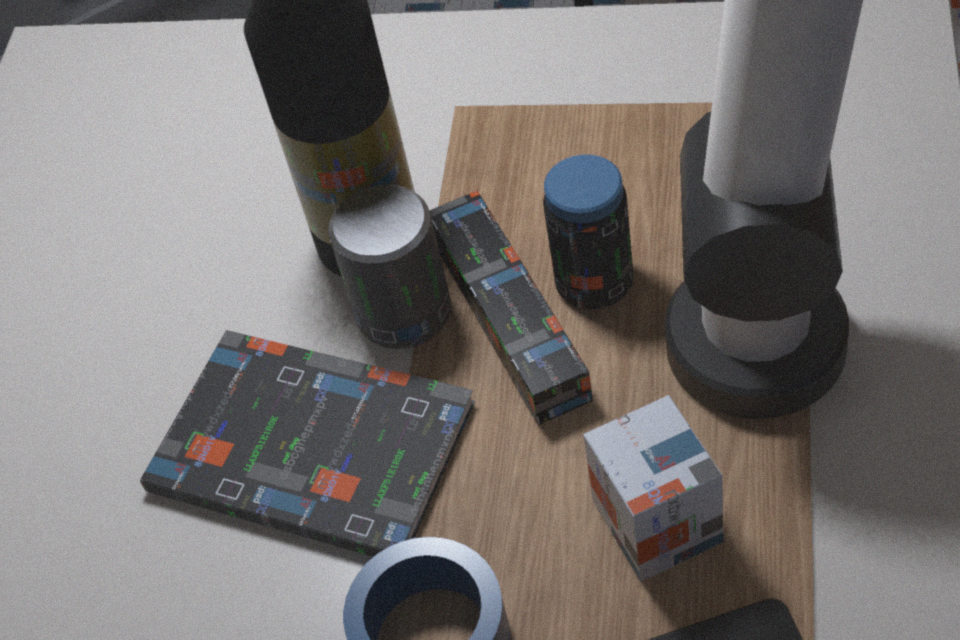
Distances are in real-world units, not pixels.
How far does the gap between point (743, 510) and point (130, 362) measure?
0.484 meters

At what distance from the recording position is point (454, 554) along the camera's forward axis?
3.248ft

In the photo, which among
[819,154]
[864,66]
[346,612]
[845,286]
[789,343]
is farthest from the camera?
[864,66]

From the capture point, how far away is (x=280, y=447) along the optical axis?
1.099 m

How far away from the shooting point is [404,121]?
4.293 feet

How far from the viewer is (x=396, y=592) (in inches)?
40.03

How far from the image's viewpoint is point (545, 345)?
109.4cm

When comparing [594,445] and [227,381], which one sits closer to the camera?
[594,445]

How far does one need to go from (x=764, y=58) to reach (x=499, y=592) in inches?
14.56

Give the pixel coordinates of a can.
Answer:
(391, 265)

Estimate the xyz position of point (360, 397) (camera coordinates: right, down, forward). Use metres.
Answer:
(-0.087, 0.057, 1.117)

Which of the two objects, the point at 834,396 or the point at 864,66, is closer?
the point at 834,396

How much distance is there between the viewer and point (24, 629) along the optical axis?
1.056m

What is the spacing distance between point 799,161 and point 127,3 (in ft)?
6.797

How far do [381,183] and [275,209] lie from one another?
0.164 m

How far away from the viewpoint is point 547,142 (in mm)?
1268

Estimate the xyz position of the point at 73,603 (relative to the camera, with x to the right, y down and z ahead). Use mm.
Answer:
(-282, 197, 1064)

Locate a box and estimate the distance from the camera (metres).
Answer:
(655, 487), 0.955 metres

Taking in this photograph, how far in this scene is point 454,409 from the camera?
1.100m
